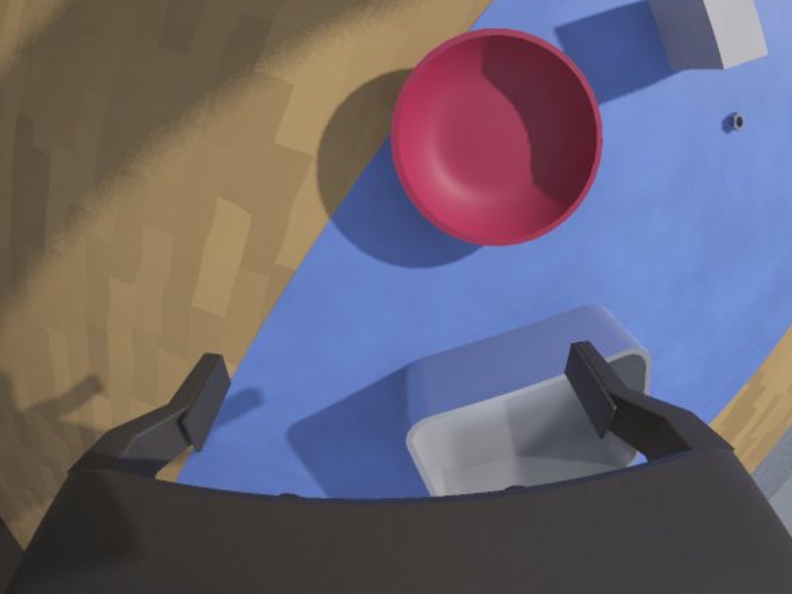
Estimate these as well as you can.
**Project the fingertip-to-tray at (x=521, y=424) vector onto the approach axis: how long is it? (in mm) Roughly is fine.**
81 mm.

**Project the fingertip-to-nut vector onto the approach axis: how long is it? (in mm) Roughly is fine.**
92 mm.

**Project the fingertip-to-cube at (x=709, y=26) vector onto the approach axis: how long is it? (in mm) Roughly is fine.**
53 mm.

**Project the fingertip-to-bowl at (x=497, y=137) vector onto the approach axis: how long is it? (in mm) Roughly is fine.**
84 mm.

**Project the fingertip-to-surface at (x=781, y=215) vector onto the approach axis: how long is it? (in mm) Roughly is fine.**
92 mm.

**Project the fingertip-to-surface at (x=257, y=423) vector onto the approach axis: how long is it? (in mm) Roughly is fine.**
80 mm.

